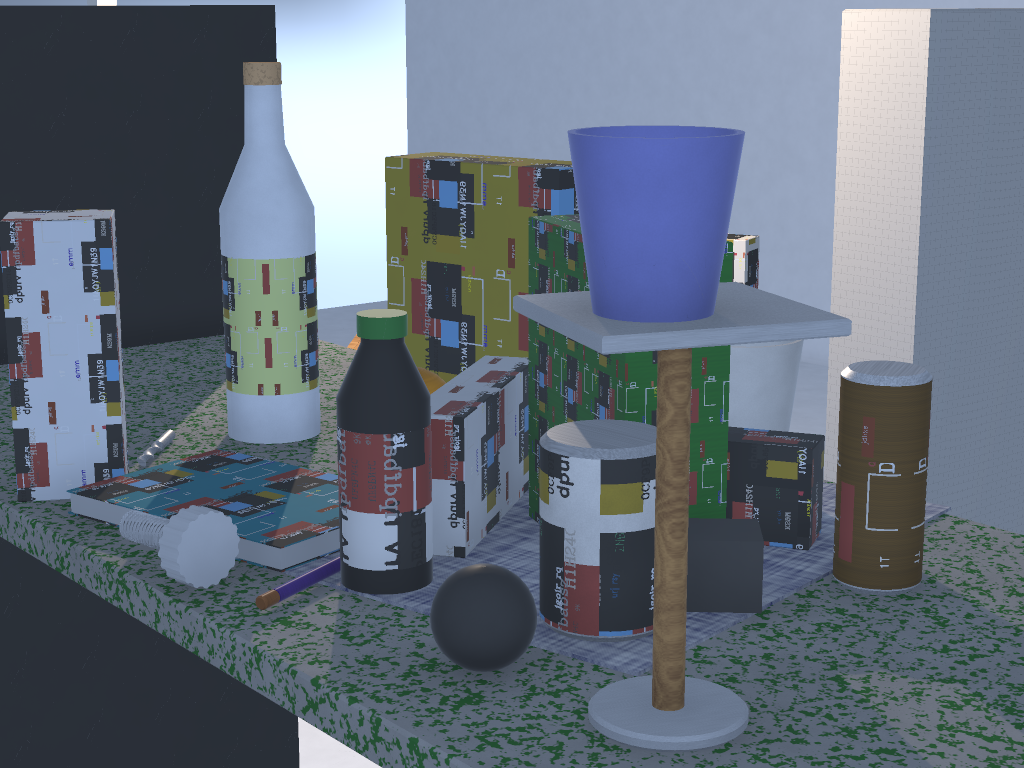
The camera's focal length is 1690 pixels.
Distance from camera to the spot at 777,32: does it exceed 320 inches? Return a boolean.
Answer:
False
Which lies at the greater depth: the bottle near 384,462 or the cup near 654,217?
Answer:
The bottle
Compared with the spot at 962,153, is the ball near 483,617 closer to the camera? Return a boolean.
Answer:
True
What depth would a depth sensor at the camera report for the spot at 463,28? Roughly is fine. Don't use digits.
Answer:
Two hundred fifty-four inches
